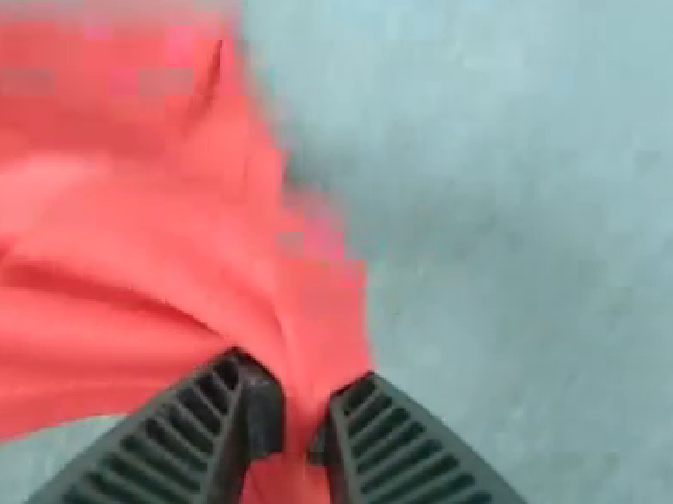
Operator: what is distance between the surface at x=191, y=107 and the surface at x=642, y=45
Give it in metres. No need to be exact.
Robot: Estimated: 0.25 m.
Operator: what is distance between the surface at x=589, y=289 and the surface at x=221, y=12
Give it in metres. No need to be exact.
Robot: Estimated: 0.23 m.
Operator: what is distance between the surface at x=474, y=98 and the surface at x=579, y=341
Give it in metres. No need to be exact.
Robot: Estimated: 0.13 m.
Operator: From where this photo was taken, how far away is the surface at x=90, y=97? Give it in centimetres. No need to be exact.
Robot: That's 31 cm.
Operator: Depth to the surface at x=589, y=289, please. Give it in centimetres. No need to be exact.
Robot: Estimated at 38 cm.
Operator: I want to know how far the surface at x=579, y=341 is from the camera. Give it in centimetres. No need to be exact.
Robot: Depth: 37 cm.
